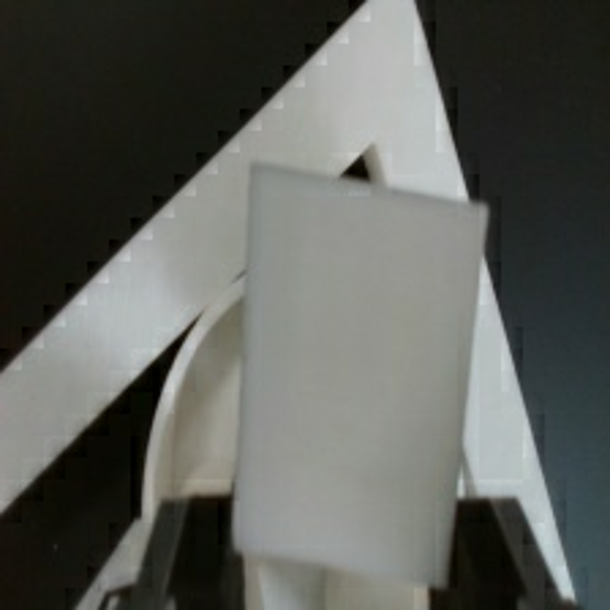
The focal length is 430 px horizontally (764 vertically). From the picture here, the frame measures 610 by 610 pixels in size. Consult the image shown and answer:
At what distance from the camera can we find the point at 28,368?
0.129 m

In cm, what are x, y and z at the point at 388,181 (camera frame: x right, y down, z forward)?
(2.3, -2.0, 12.7)

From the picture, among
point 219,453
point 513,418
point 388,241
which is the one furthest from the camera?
point 219,453

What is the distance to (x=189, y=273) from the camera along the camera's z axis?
12.8 cm

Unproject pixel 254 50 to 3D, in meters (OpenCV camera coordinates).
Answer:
(-0.019, -0.049, 0.150)

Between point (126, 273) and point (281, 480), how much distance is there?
2.96 inches

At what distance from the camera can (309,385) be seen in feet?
0.240

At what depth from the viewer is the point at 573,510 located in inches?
6.83

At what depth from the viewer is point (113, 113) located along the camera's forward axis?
151mm

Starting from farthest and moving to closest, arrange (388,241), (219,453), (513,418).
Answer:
(219,453) > (513,418) > (388,241)

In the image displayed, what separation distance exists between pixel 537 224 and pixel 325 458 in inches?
4.86

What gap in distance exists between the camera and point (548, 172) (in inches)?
6.25

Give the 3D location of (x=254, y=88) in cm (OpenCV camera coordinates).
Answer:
(-1.9, -4.2, 15.2)

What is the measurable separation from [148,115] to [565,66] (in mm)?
149

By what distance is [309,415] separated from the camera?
0.074 metres

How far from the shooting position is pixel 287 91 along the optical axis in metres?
0.123

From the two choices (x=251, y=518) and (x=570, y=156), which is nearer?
(x=251, y=518)

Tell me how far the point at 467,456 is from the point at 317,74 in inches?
3.21

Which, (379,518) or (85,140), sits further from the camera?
(85,140)

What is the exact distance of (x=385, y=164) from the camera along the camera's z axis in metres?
0.127

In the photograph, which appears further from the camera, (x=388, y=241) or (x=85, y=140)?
(x=85, y=140)

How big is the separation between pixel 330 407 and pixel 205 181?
6.9cm

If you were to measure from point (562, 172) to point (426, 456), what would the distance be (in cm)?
12.0
